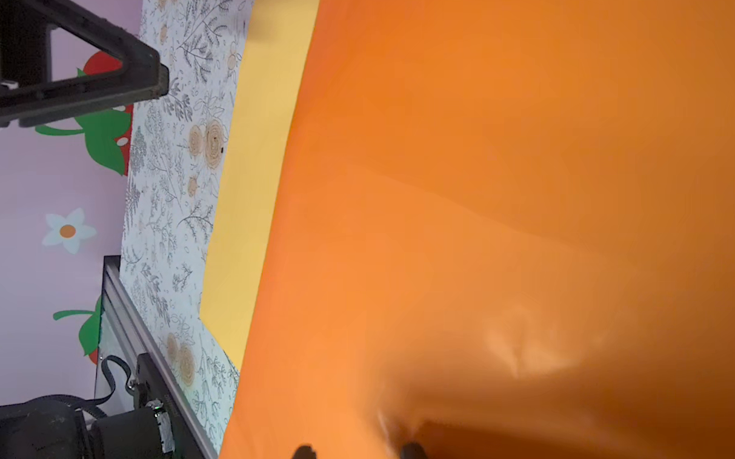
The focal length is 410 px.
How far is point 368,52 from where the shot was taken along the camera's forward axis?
0.353ft

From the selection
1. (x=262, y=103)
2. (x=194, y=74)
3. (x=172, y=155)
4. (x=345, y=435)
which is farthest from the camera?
(x=172, y=155)

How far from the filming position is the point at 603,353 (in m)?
0.071

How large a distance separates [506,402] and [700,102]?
0.059m

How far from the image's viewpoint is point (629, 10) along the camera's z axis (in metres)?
0.064

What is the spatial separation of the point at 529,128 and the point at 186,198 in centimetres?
39.0

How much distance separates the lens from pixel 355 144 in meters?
0.111

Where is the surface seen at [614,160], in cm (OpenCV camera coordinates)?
(3.9, -1.0, 6.6)

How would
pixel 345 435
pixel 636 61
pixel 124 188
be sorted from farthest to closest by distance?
pixel 124 188, pixel 345 435, pixel 636 61

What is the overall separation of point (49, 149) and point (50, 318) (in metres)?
0.243

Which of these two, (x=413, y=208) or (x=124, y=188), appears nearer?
(x=413, y=208)

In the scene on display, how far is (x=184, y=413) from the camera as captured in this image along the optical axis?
1.313 feet

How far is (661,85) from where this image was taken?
6.2 centimetres

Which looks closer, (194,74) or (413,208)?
(413,208)

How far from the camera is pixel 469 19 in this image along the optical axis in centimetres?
8.3

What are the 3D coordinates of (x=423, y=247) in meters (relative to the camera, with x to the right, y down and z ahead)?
(0.012, 0.004, 0.092)

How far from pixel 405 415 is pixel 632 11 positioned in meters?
0.089

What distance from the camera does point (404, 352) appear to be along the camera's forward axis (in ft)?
0.328

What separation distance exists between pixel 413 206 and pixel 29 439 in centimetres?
38.1

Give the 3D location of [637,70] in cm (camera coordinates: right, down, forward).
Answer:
(4.1, -2.3, 6.4)

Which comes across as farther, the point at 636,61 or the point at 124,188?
the point at 124,188

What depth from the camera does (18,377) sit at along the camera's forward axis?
59.9cm

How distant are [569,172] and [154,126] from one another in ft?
1.634
